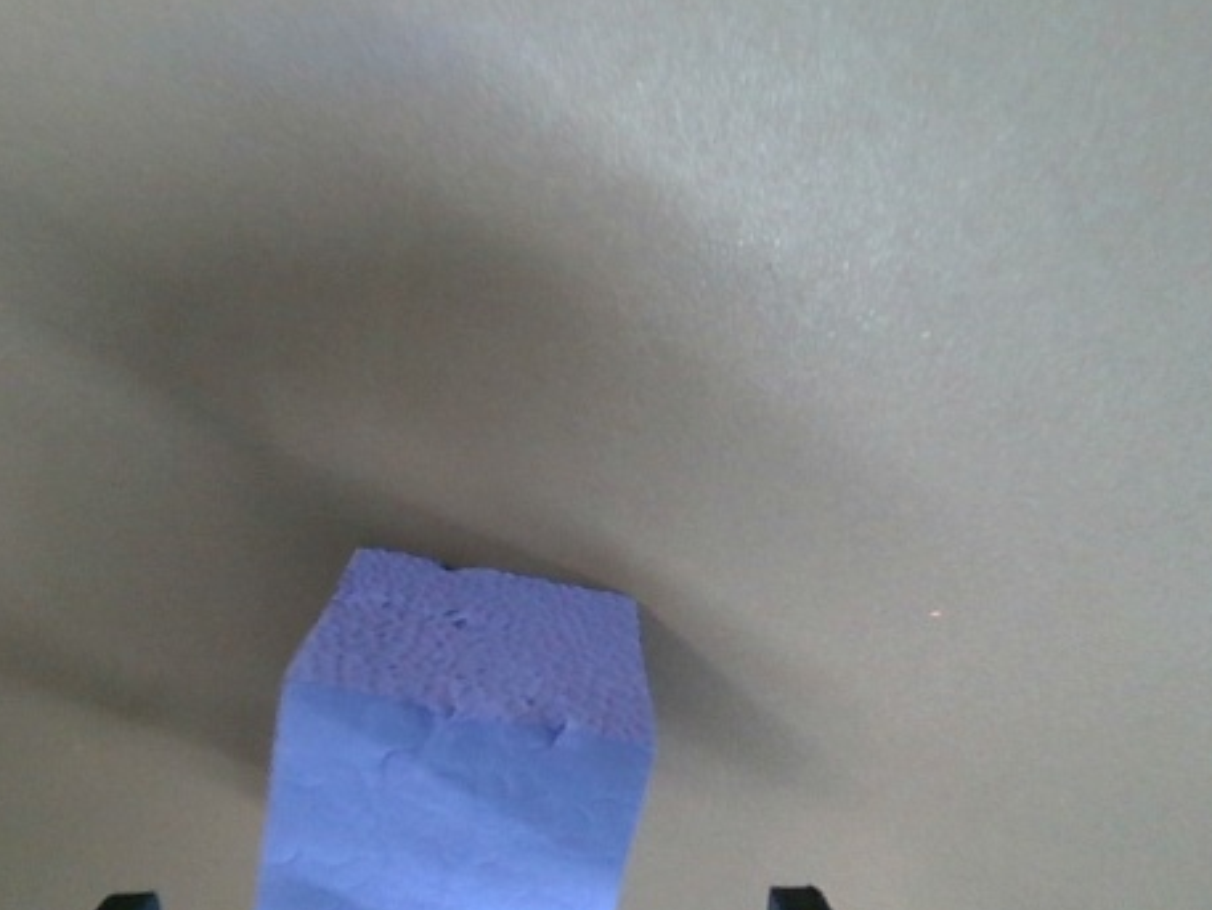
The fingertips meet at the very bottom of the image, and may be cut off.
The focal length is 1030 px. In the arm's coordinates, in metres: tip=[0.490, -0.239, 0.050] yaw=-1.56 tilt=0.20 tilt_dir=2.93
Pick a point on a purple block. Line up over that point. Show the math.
Purple block: at (457, 794)
Where the gripper would land: (469, 903)
Offset right in the image ≈ -0.002 m
Offset up in the image ≈ 0.022 m
Image right, in the arm's axes = (cos(yaw), sin(yaw)) = (cos(-1.56), sin(-1.56)) = (0.011, -1.000)
Image up, in the arm's axes = (-sin(yaw), cos(yaw)) = (1.000, 0.011)
Move = offset right * image right + offset up * image up = -0.002 * (0.011, -1.000) + 0.022 * (1.000, 0.011) = (0.022, 0.002) m
New position = tip + move = (0.490, -0.239) + (0.022, 0.002) = (0.512, -0.237) m
Distance to move = sqrt(0.022^2 + 0.002^2) = 0.022 m
Lined up before the move (within 0.02 m)? 0.022 >= 0.02, so no
